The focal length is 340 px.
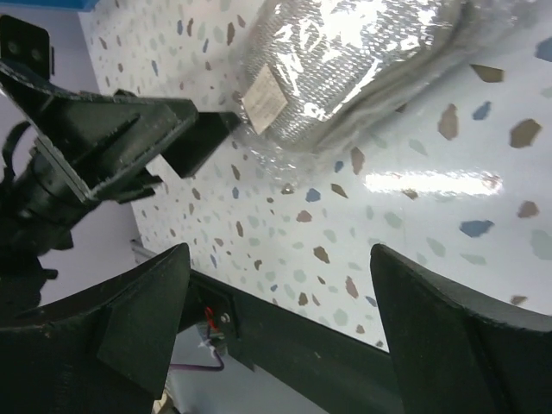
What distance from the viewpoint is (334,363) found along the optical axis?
345 millimetres

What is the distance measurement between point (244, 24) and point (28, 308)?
0.312 meters

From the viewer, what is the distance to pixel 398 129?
8.92 inches

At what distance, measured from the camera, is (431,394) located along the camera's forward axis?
89mm

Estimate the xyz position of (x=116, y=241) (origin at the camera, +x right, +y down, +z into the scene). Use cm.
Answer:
(-35.8, 6.2, 72.5)

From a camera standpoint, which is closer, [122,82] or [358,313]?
[358,313]

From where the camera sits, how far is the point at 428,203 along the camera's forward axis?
22.7cm

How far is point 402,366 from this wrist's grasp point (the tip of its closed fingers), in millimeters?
65

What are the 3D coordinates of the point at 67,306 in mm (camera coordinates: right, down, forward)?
(-51, 22, 80)

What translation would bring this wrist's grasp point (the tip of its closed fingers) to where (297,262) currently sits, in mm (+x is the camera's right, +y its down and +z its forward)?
(16, 34, 199)

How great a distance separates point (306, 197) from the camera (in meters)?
0.309

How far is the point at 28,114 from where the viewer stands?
19.2cm

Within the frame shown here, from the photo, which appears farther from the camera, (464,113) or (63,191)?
(63,191)

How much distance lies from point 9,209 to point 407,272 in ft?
0.945

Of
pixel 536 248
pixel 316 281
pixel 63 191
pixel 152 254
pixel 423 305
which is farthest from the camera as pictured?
pixel 152 254

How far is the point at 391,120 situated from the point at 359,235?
0.315 feet

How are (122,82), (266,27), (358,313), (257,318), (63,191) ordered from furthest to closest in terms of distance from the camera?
(122,82) > (257,318) > (358,313) > (63,191) > (266,27)

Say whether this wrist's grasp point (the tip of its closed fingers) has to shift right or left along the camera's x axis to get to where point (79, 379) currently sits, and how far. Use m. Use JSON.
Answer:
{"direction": "left", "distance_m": 0.040}

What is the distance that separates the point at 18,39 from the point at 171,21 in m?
0.185

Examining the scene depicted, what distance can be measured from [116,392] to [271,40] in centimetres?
20.3

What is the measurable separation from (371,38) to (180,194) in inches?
15.30

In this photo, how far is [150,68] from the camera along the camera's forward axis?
1.498 ft

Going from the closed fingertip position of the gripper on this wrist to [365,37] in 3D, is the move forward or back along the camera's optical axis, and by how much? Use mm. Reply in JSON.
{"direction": "forward", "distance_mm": 26}

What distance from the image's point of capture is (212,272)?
499 millimetres

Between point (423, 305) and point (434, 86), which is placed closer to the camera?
point (423, 305)

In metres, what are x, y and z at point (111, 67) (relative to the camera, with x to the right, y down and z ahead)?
(-0.283, -0.239, 0.555)

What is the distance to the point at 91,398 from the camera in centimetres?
7.3
